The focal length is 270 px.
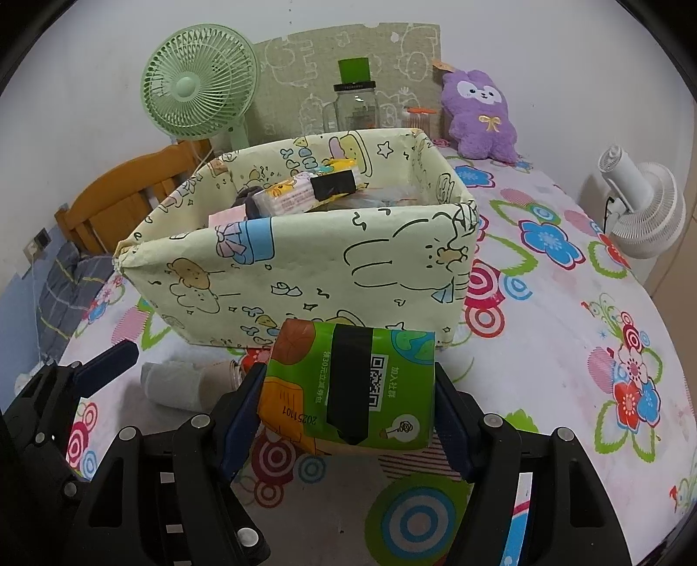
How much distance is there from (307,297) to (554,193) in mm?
410

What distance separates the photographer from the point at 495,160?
15.26 inches

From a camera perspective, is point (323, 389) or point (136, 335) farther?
point (136, 335)

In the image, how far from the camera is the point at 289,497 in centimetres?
11.0

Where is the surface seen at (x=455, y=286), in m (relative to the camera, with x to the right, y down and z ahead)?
(0.050, -0.005, 0.118)

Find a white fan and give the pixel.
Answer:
(640, 209)

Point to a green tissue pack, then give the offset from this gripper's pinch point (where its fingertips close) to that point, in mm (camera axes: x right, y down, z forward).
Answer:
[353, 382], offset (2, -3, -26)

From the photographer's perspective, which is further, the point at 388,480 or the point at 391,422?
the point at 388,480

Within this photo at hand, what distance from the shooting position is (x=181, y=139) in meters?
0.342

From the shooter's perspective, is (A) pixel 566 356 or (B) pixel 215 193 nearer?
(A) pixel 566 356

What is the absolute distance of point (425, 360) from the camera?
0.335ft

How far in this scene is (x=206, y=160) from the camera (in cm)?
53.7

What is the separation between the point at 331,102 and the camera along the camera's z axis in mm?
467

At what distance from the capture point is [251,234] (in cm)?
10.0

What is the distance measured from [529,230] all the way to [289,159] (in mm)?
254

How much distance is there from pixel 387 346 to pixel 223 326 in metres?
0.103

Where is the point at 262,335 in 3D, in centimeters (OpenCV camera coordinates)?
(-5.1, 2.2, 15.7)

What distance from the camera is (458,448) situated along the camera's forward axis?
2.81 inches

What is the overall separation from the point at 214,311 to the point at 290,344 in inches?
2.29
